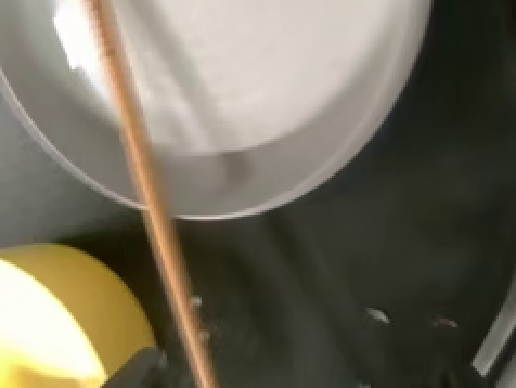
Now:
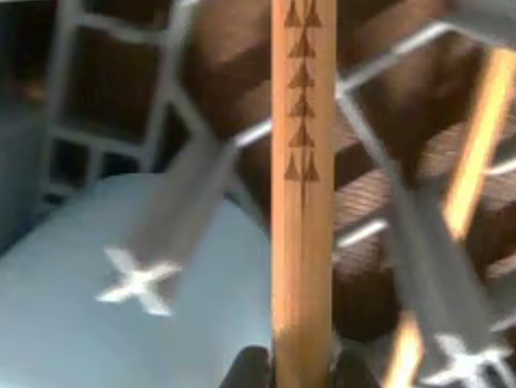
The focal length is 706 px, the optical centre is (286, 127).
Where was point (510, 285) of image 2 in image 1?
out of view
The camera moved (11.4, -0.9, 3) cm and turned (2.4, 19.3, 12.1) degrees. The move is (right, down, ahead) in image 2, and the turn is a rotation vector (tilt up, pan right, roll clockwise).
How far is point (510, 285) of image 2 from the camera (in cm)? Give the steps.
Match in image 1: out of view, so can't triangulate
Depth ≈ 19.3 cm
